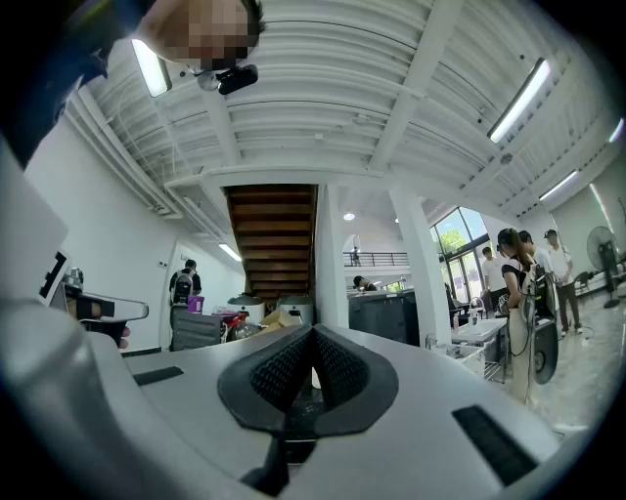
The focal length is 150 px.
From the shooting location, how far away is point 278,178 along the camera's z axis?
62.68 inches

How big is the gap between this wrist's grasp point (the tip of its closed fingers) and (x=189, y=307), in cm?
156.3

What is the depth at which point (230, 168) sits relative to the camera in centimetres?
139.2

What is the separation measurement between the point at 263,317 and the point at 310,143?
7.563ft

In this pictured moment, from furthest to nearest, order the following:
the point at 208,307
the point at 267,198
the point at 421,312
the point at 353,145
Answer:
the point at 208,307 > the point at 267,198 > the point at 353,145 > the point at 421,312

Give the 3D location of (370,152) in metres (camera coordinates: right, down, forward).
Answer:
(0.681, -1.199, 1.538)

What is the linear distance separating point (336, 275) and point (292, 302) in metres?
0.944

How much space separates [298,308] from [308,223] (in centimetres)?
126.0

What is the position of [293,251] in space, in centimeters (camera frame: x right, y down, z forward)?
(-35.2, 0.4, 255.4)

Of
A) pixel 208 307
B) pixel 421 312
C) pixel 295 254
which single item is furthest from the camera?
pixel 208 307

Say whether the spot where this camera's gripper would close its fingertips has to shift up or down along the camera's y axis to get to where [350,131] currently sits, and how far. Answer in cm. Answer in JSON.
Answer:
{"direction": "up", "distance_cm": 132.4}

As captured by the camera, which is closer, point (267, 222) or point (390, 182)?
point (390, 182)

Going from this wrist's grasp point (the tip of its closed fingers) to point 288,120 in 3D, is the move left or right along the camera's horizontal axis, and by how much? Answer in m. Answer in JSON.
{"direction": "left", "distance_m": 0.249}

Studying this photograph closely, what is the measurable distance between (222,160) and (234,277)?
3459 millimetres

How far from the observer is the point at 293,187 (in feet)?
6.283

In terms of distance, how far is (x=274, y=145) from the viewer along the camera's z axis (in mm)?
1410

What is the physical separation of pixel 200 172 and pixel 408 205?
2486mm

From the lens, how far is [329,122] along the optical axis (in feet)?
3.924

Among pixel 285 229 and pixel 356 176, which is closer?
pixel 356 176

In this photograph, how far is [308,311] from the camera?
1.952 m

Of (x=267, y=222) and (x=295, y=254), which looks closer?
(x=267, y=222)

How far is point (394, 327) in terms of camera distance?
1223 mm

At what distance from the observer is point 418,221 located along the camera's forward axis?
1371mm

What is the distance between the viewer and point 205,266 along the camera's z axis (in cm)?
297.0

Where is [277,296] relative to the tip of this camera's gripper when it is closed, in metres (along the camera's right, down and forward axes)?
(-0.767, 0.899, 2.876)

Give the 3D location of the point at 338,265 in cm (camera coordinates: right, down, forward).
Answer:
(23.1, 13.0, 136.0)

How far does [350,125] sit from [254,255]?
2.322m
